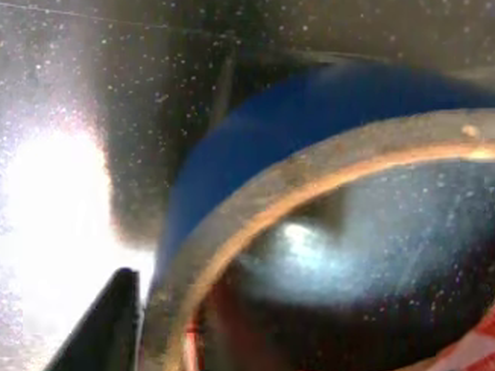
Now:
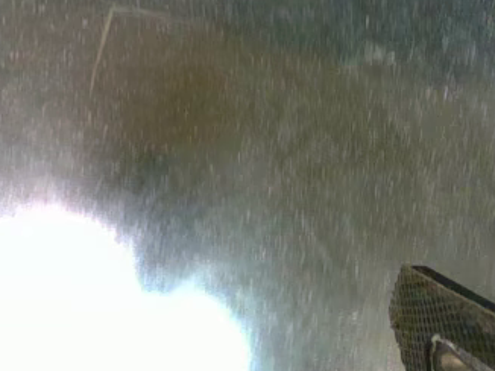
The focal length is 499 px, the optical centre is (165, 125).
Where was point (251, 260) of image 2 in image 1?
out of view
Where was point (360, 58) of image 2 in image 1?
out of view
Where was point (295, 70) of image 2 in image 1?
out of view
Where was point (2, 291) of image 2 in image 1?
out of view
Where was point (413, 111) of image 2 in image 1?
out of view
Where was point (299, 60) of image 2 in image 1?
out of view
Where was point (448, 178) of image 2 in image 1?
out of view
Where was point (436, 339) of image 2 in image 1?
on the gripper
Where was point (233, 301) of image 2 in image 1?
out of view
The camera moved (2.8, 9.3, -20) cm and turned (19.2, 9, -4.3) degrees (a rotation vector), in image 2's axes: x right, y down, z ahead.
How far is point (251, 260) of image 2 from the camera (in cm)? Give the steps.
Match in image 1: out of view, so can't triangulate
Depth by eye ≈ 30.3 cm
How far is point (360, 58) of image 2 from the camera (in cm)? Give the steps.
Match in image 1: out of view, so can't triangulate
Depth by eye ≈ 32.0 cm
